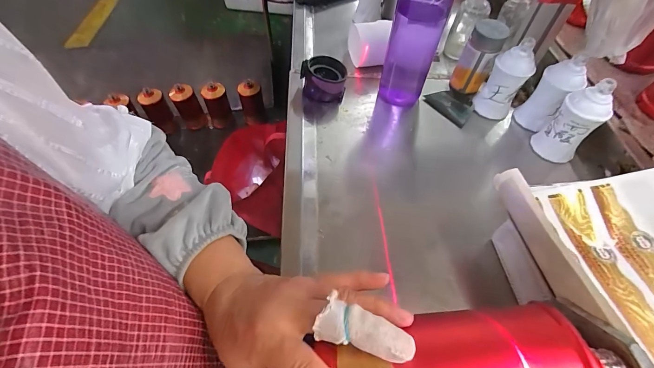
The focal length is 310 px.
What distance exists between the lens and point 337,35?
759 millimetres

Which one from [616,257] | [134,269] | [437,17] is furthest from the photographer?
[437,17]

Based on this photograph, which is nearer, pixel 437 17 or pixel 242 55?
pixel 437 17

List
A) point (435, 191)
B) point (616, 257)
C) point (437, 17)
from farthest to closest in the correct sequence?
point (435, 191) > point (437, 17) > point (616, 257)

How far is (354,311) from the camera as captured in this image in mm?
198

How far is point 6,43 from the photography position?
0.621 ft

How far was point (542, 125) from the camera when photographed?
47.3 centimetres

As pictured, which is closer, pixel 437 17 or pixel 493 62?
pixel 437 17

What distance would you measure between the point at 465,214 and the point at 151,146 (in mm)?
570

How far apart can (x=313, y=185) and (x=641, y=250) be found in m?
0.366

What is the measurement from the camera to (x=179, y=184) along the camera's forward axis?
0.309 metres

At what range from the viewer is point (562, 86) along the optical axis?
0.437 metres

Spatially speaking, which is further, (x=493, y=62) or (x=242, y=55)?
(x=242, y=55)

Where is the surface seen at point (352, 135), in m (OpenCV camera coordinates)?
(0.039, -0.073, 0.475)

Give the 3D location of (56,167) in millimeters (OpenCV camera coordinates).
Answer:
(-195, -12, 224)

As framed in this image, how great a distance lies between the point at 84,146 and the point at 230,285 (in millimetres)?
152

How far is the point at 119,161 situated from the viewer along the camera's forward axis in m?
0.260

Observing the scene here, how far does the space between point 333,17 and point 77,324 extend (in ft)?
2.444

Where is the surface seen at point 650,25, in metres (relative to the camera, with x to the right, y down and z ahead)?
(0.334, -0.163, 0.321)

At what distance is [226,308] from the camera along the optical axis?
0.231 metres

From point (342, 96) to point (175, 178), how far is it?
1.024 ft

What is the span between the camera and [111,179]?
0.247 metres

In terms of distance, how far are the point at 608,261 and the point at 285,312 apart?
1.095ft
